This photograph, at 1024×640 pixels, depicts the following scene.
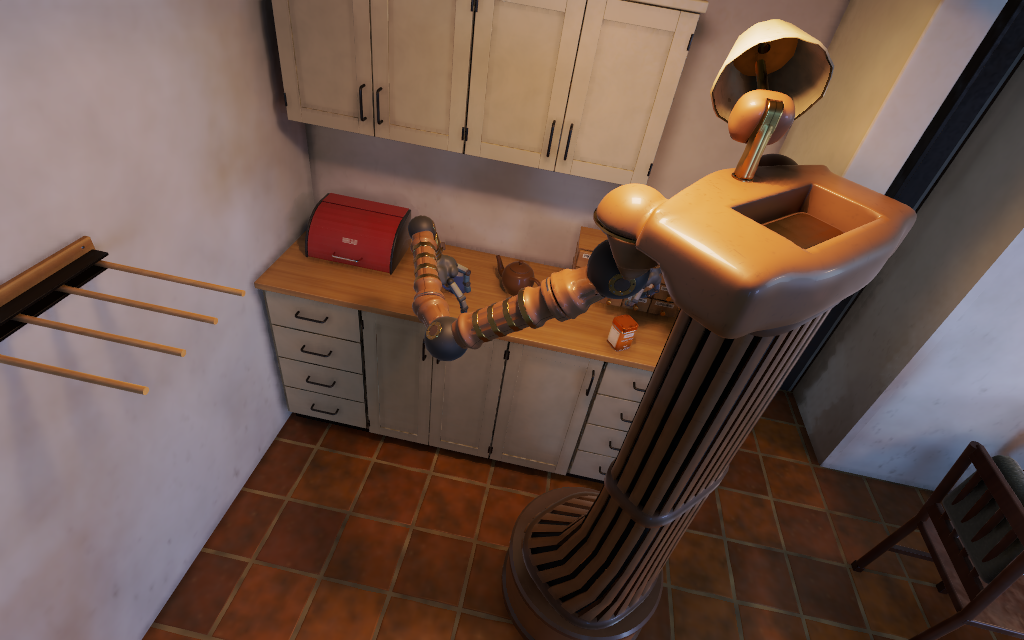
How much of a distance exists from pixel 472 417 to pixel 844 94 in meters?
1.801

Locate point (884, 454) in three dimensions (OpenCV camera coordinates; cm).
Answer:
(195.2, 70.5, 269.8)

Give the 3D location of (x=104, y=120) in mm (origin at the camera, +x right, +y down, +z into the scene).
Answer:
(-990, -485, 1251)

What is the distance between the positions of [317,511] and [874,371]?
8.932 ft

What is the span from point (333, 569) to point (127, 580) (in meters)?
0.684

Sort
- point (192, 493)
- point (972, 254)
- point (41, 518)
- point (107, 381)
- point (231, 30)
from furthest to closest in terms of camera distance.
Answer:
point (972, 254) → point (192, 493) → point (231, 30) → point (41, 518) → point (107, 381)

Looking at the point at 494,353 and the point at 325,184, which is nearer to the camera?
the point at 494,353

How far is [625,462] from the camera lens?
135.4cm

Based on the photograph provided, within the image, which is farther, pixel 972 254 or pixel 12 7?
pixel 972 254

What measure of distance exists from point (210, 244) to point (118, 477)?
768 millimetres

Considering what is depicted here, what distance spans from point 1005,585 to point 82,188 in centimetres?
287.7

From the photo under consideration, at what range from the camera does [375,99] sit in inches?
69.94

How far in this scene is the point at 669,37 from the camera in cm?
152.9

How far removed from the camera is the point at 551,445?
7.731ft

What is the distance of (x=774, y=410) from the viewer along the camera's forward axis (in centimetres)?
312.1

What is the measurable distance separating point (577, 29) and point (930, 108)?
0.967m

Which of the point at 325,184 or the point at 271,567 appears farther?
the point at 325,184

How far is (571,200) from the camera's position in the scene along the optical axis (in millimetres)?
2194

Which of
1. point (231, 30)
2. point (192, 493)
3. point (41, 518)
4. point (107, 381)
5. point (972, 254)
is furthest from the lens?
point (972, 254)

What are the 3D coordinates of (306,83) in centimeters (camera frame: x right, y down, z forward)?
(-71.4, -82.1, 178.8)

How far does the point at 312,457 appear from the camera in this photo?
2456 millimetres

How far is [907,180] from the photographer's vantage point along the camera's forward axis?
238.8 centimetres

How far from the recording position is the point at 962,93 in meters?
2.147
